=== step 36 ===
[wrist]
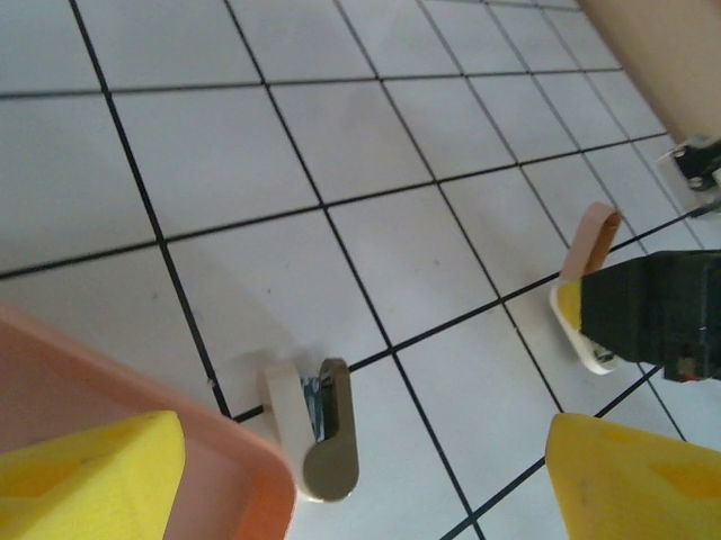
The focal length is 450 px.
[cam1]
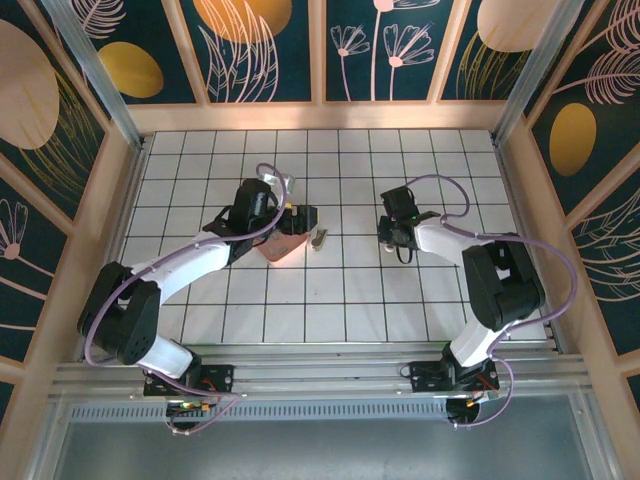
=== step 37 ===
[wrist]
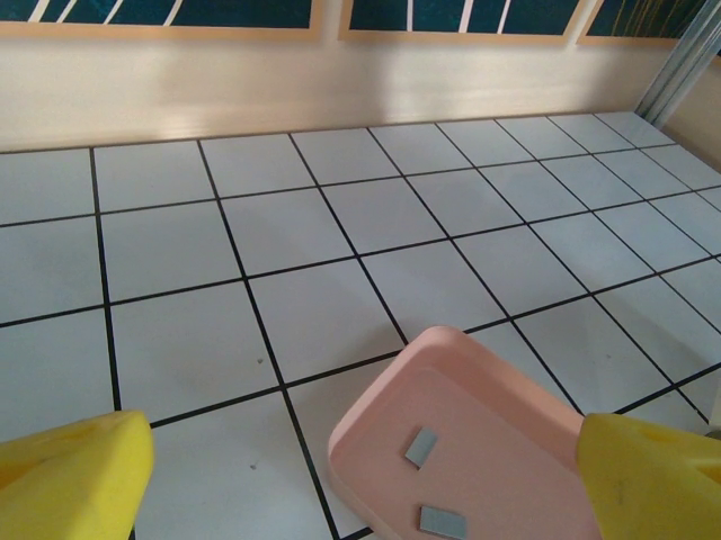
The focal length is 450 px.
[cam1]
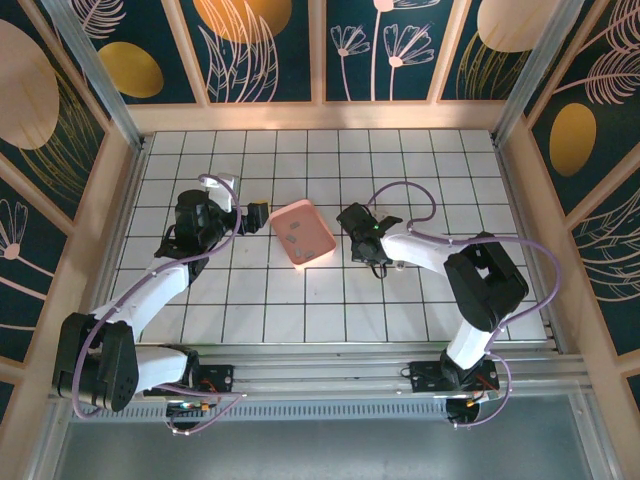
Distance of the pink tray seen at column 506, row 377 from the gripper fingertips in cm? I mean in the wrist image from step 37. That's about 22.8 centimetres.
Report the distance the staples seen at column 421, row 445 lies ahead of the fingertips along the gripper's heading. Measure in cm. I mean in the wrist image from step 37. Something like 13.8 centimetres.
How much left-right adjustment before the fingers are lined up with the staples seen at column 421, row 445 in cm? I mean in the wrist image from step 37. Should be 3.9 centimetres to the right.
